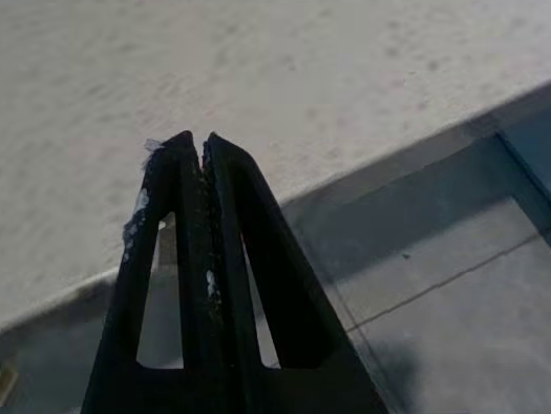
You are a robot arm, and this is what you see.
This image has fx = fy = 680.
Point 378,283 is at a depth of one hundred thirteen centimetres.
In camera coordinates, point 450,8 has a depth of twenty-seven centimetres.
Point 124,74 lies at roughly twenty-three centimetres from the camera.
Depth-wise, point 532,211 exceeds point 26,268 by one hundred four centimetres.
